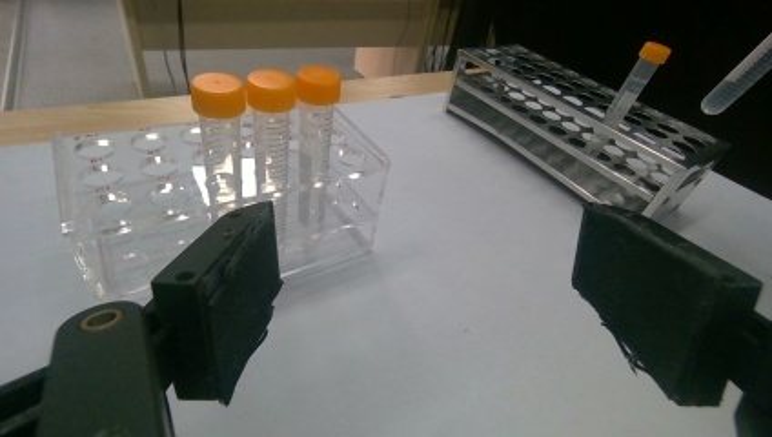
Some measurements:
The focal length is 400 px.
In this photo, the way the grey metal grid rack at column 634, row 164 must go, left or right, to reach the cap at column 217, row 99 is left.
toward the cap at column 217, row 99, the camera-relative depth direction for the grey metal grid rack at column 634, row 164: closer
